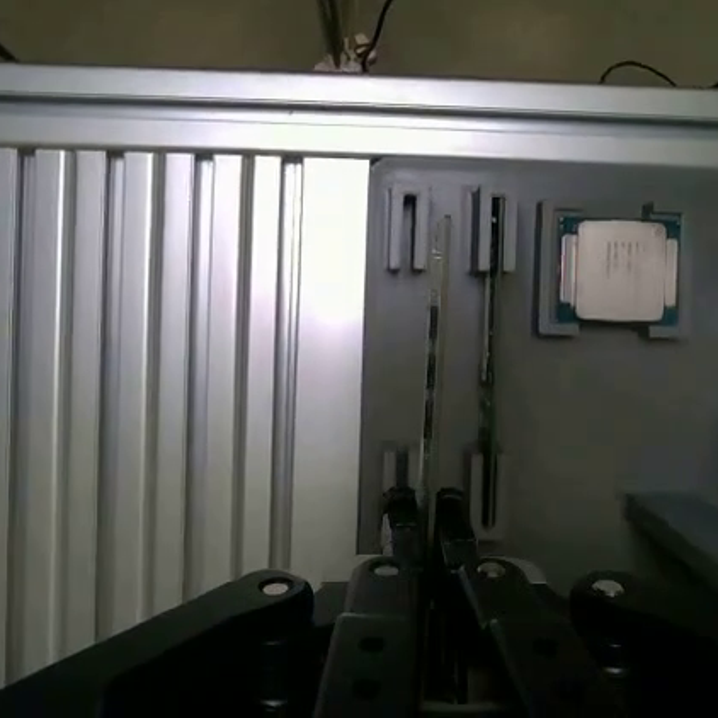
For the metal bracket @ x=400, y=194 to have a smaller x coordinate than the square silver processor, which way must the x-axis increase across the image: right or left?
right

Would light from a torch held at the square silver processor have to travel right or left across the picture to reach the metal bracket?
left

